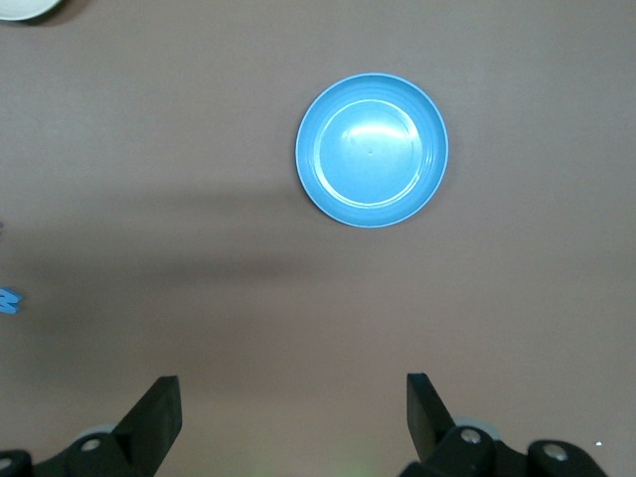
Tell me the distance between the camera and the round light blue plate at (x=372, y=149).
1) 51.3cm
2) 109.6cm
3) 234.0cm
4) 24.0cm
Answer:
1)
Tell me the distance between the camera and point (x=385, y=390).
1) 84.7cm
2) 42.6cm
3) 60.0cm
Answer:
3)
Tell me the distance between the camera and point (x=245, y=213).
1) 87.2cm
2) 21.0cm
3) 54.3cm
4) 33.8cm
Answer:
3)
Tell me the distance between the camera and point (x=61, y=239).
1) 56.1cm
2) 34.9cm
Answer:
1)
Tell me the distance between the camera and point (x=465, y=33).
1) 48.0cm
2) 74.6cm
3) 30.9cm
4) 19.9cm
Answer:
1)
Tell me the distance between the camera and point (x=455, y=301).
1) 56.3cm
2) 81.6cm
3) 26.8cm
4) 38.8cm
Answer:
1)
